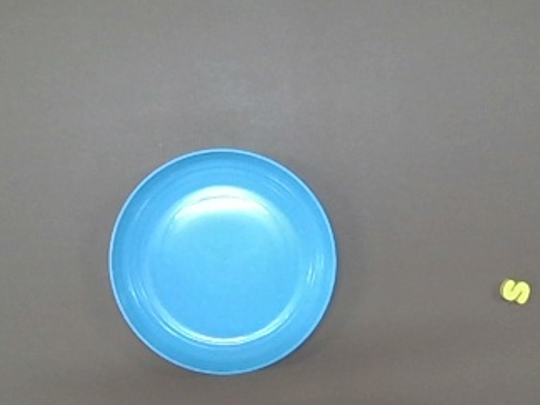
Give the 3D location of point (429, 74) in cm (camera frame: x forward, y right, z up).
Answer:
(59.2, 14.2, 11.3)

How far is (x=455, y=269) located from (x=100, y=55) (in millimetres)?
372

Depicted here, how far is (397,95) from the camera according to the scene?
59.1 cm

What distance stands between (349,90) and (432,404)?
0.298 metres

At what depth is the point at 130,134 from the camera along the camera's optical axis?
58.5 cm

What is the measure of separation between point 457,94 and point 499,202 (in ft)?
0.343

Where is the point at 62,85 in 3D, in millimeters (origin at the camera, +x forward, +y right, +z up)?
(584, -184, 102)

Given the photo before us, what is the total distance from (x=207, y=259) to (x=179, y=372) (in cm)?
10.9

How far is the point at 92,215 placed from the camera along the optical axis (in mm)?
583

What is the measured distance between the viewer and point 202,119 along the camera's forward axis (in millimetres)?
587

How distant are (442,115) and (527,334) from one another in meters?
0.216

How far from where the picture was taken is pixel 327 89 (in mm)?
590

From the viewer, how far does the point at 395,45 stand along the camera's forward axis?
1.941 ft

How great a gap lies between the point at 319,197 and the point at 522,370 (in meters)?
0.250

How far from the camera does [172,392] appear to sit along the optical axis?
582 mm

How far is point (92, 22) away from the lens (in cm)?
58.5

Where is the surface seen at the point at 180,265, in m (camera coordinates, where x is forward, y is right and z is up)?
(0.579, -0.080, -0.058)

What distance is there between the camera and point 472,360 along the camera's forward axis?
59.0 cm
